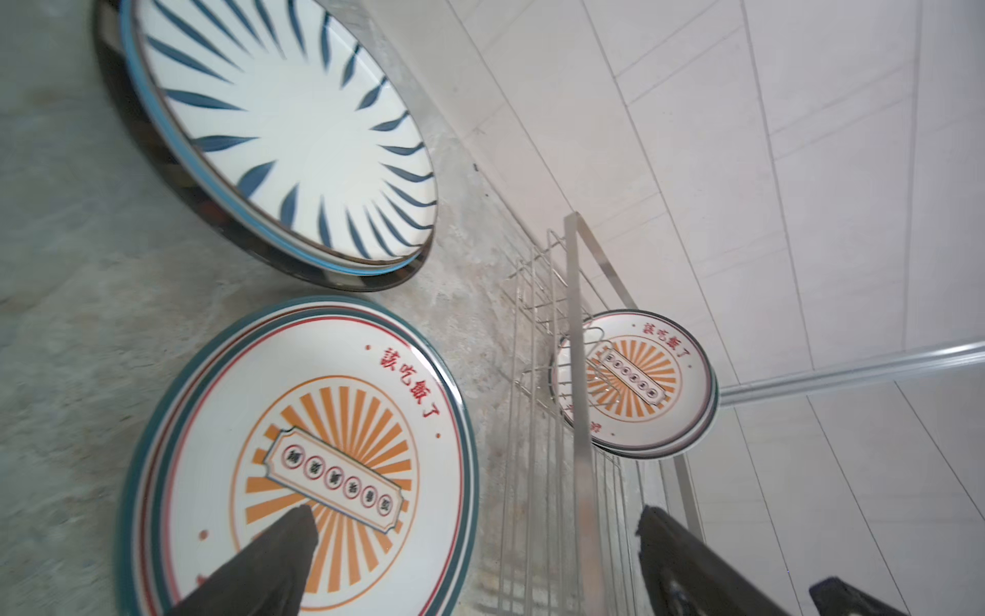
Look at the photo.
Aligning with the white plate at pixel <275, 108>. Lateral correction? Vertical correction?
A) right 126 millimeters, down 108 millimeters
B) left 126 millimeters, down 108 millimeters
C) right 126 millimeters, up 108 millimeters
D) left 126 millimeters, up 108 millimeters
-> D)
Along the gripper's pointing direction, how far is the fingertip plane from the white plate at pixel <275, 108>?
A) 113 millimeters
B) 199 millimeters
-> B)
